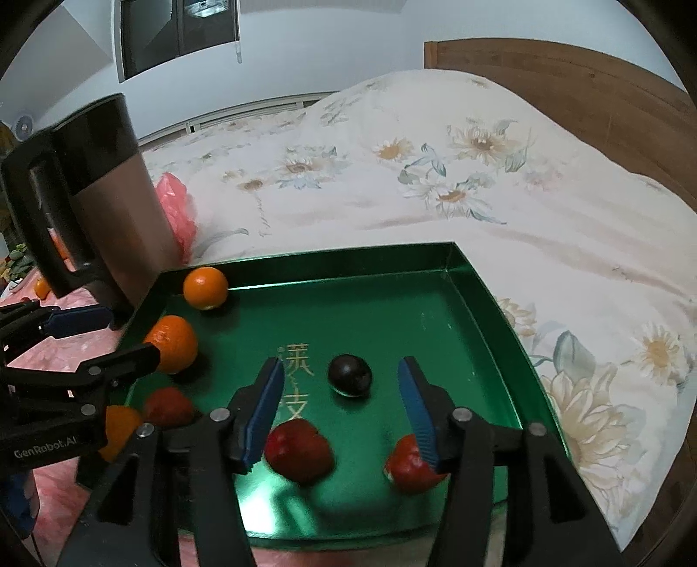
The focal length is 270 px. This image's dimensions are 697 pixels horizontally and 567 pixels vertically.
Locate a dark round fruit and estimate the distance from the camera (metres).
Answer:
(350, 374), 0.148 metres

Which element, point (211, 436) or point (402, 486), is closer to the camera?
point (211, 436)

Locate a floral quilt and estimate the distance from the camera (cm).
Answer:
(436, 174), 39.9 cm

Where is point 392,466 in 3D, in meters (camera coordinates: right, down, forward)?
(0.025, 0.085, 0.110)

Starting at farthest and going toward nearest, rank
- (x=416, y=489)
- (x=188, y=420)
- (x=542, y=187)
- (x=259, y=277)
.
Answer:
(x=542, y=187), (x=259, y=277), (x=188, y=420), (x=416, y=489)

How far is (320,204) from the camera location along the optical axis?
1.132ft

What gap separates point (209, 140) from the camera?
2.761 feet

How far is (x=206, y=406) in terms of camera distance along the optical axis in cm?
15.6

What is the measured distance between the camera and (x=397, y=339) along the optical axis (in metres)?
0.195

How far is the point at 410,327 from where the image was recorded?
0.202 metres

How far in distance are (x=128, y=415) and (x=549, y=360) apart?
0.296 metres

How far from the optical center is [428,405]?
0.264ft

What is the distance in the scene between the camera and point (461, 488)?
45mm

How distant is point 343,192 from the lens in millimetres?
372

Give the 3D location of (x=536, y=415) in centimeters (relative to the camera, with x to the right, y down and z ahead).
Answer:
(12.0, 7.5, 12.0)

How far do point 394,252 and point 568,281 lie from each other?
195 millimetres

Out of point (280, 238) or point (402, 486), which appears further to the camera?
point (280, 238)

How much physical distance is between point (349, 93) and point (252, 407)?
1.064 meters

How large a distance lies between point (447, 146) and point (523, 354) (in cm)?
45.0

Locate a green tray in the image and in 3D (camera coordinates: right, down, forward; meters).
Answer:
[487, 296], at (0.112, 0.003, 0.183)

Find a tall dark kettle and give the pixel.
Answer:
[86, 205]
